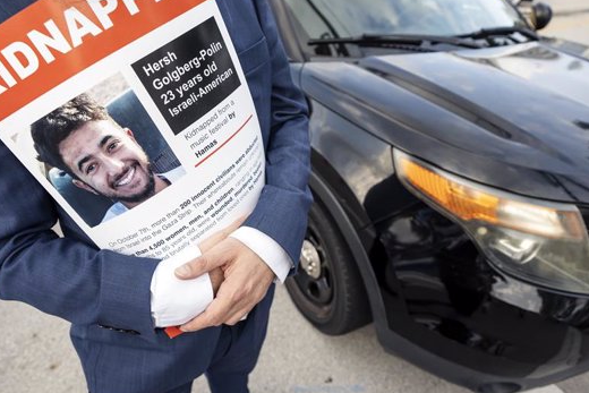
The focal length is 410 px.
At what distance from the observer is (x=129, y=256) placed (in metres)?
0.75

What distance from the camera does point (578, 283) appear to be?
130 cm

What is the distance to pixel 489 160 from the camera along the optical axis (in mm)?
1391

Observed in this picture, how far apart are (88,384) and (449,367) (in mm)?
1206

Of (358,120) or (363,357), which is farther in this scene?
(363,357)

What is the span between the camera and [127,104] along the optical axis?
2.11 feet

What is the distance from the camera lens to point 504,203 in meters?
1.33

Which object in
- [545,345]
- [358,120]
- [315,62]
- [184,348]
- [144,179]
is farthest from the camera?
[315,62]

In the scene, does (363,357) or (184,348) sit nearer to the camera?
(184,348)

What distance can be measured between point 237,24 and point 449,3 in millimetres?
1922

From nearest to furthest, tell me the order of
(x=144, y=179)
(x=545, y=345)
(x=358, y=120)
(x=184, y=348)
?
(x=144, y=179), (x=184, y=348), (x=545, y=345), (x=358, y=120)

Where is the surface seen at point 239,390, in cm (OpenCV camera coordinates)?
(-21, 75, 153)

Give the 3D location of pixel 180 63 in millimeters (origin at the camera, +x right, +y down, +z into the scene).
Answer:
(-198, -228, 700)

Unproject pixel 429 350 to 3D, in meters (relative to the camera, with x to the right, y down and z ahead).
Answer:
(0.49, 0.57, 1.52)

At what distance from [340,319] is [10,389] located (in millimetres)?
1600

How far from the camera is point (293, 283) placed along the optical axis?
7.27ft

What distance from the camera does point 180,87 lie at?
70cm

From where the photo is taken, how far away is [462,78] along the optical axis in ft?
5.83

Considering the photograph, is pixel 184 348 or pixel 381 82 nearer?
pixel 184 348

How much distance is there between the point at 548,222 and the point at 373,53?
1111mm

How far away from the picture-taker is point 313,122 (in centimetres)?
177

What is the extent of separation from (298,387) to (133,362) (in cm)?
118

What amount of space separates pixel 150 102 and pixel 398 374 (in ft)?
5.84
